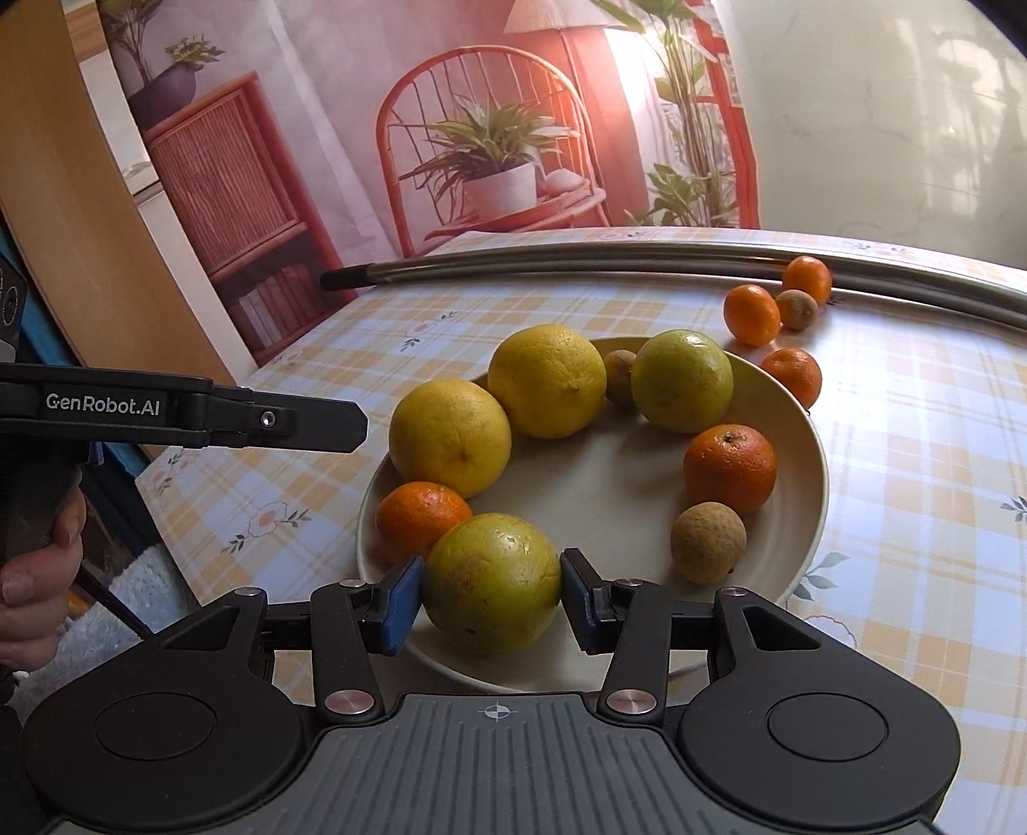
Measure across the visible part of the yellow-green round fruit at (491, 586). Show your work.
Real size ~ 3.8 cm
Edges: (491, 513), (491, 653)
Size in the image = 653 - 513 = 140 px
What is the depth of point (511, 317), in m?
0.382
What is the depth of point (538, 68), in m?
0.660
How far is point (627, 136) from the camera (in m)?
0.789
